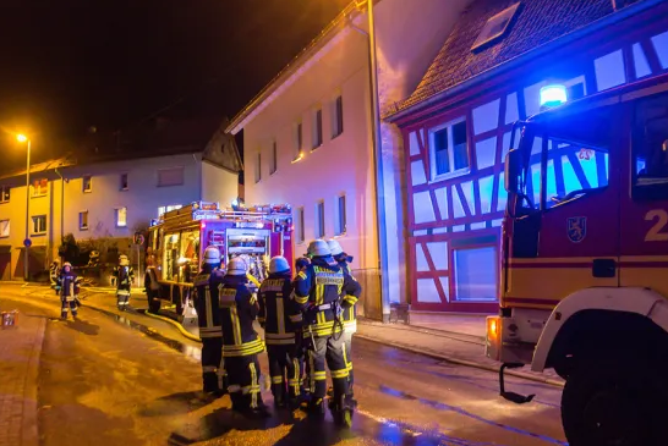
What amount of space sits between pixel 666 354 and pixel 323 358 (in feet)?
10.4

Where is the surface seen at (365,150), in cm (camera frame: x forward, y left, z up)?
(1638, -91, 210)

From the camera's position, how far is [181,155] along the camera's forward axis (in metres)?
35.2

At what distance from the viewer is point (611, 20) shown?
10181 millimetres

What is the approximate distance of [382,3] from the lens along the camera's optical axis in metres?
15.8

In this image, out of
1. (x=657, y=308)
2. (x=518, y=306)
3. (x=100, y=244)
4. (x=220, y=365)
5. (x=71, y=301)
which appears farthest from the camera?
(x=100, y=244)

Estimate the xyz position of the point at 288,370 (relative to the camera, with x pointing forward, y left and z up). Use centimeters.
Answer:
(634, 52, -168)

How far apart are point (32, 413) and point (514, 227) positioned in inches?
206

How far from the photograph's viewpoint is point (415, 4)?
1608 cm

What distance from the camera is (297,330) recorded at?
6.04 meters

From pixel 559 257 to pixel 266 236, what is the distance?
1058cm

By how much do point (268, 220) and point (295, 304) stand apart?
867 cm

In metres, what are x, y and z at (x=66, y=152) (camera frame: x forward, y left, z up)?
(40.12, 18.77, 4.97)

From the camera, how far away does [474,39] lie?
1460 centimetres

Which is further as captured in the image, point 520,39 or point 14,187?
point 14,187

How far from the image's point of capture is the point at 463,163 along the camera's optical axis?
45.4ft

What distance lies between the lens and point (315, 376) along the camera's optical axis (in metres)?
5.77

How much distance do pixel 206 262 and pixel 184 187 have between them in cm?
2889

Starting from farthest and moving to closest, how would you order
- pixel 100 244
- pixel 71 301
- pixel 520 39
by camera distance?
pixel 100 244, pixel 71 301, pixel 520 39

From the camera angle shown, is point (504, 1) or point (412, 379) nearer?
point (412, 379)

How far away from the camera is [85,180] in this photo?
37.6 meters

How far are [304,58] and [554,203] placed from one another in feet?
54.3

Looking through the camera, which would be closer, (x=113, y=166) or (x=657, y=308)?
(x=657, y=308)
